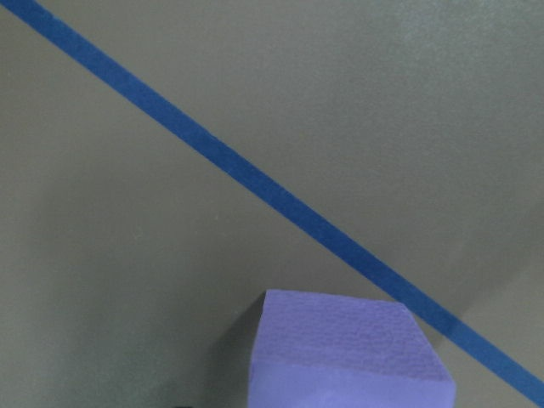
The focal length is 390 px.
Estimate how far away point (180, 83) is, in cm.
16.4
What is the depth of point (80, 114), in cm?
17.0
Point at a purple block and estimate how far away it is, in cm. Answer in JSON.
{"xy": [329, 350], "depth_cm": 12.1}
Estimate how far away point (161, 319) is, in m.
0.184
